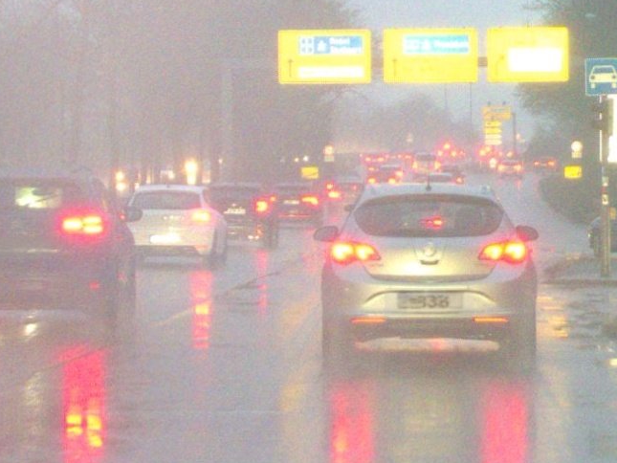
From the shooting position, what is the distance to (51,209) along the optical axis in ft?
105

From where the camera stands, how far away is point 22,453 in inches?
1261

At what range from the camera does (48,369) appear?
32144 mm

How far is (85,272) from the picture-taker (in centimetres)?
3216

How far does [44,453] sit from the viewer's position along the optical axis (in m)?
32.0

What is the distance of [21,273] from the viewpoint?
3239 cm

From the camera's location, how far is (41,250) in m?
32.1

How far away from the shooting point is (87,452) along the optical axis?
3187 centimetres

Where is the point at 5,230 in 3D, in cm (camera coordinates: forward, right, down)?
(3207, -294, -1)

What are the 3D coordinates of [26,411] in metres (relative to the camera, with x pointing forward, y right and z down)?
(32.11, -2.74, 1.74)

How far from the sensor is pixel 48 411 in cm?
3211

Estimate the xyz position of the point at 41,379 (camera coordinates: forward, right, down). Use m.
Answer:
(32.15, -2.59, 1.43)
